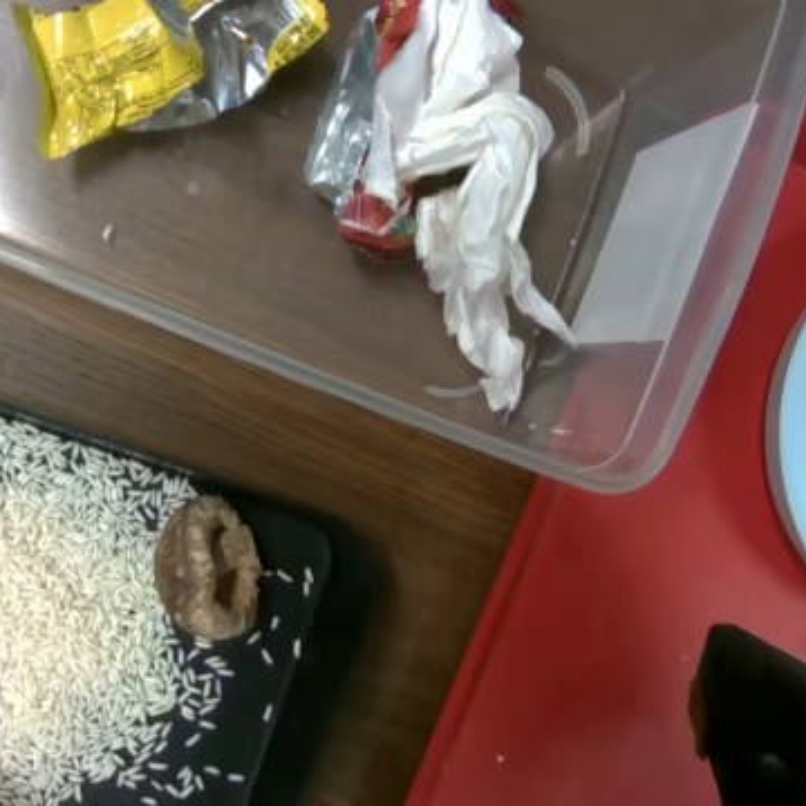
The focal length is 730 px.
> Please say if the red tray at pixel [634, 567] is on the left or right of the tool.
Right
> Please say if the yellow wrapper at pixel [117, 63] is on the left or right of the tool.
Left
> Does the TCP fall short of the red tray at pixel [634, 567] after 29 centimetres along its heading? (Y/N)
N
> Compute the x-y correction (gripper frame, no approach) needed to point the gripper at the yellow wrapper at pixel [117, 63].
0.081 metres to the left, 0.068 metres up
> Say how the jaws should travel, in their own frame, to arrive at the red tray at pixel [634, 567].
0.121 metres to the right, 0.125 metres down, 0.175 metres forward
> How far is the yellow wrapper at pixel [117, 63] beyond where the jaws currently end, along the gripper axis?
0.207 metres
